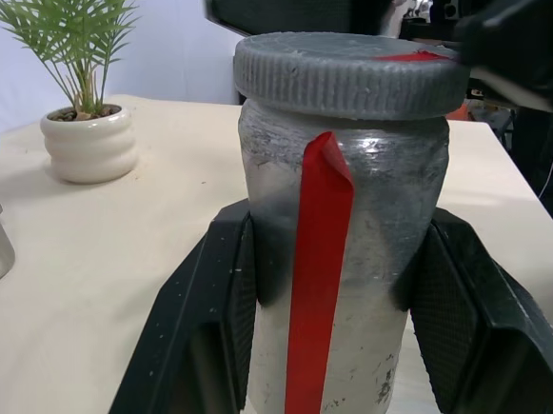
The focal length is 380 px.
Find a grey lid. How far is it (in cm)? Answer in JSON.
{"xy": [310, 73], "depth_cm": 6.0}
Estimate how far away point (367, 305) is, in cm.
7.6
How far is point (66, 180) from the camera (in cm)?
46.8
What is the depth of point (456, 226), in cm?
7.7
